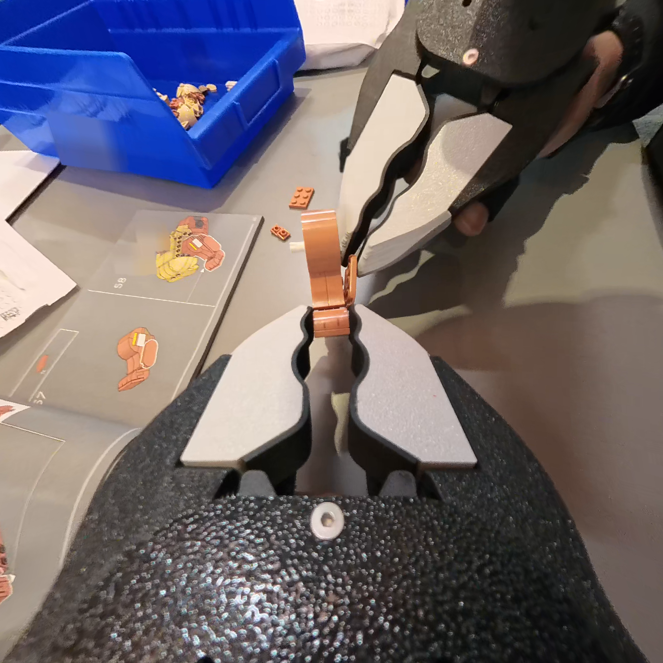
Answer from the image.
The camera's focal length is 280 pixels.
Query: Estimate the camera's range to the spot at pixel 587,68.
Result: 4.4 in.
Query: the depth at the spot at pixel 499,374?
Result: 6.3 in.
Query: The spot at pixel 562,224 closer than 4 in to the lens? True or false?
Result: False.
Query: Could you estimate how far the spot at pixel 481,481 is from the camera?
Result: 2.3 in.
Query: More than 4 in between the camera and the spot at pixel 393,141? True or false?
Result: True.
Query: Could you check which is nearer to the camera, the spot at pixel 393,89 or the spot at pixel 282,359?
Result: The spot at pixel 282,359.
Query: How much distance lies between the spot at pixel 393,141 and the spot at pixel 282,359, point to point?
Result: 4.8 in.
